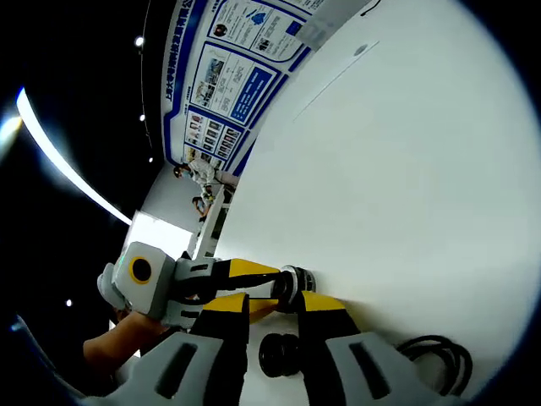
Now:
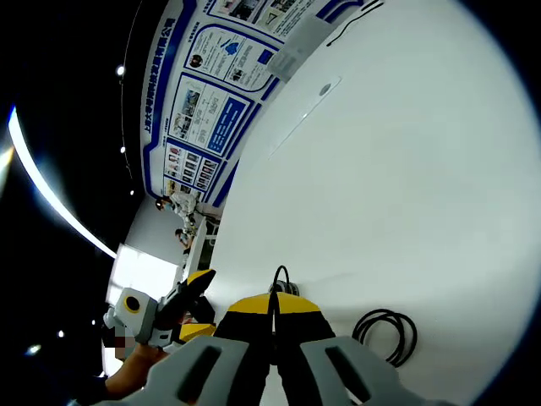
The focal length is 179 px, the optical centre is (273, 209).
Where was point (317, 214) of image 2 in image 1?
[352, 180]
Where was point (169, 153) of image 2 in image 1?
[191, 121]
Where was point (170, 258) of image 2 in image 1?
[185, 225]
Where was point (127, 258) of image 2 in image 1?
[142, 224]
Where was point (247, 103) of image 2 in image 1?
[273, 73]
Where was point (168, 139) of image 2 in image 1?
[190, 107]
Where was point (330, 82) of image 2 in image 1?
[367, 43]
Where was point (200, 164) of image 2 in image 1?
[222, 132]
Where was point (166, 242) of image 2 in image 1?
[183, 209]
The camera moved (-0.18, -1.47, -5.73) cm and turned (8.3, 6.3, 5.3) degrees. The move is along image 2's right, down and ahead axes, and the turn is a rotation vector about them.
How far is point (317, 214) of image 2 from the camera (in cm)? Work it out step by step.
In image 1: (352, 180)
Lens distortion: too large to triangulate
Depth ~ 21.0 cm
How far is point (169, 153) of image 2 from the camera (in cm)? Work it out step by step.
In image 1: (191, 121)
Lens distortion: too large to triangulate
Depth ~ 265.3 cm
